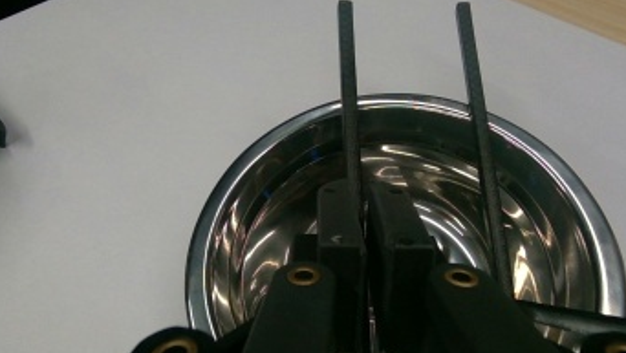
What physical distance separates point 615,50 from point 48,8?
1.475 ft

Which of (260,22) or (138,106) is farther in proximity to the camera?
(260,22)

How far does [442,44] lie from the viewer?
10.47 inches

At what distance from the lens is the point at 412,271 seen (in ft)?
0.24

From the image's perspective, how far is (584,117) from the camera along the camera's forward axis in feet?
0.70

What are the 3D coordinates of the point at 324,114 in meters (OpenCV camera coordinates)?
(0.005, -0.026, 0.169)

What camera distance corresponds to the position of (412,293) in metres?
0.07

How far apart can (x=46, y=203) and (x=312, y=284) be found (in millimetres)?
219

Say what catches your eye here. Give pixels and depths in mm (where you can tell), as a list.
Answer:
- thin black rod (348, 101)
- steel bowl (235, 191): 153 mm

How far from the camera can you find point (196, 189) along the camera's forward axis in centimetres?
21.9

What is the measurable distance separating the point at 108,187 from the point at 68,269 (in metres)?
0.05

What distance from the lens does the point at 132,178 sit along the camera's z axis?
0.23m

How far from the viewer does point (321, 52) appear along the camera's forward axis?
10.88 inches

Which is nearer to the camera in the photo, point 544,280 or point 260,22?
point 544,280

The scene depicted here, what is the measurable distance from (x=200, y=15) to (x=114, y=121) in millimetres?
120

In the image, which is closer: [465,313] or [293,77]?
[465,313]

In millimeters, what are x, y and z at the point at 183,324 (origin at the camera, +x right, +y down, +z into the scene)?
(-57, 66, 175)

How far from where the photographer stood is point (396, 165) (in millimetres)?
175
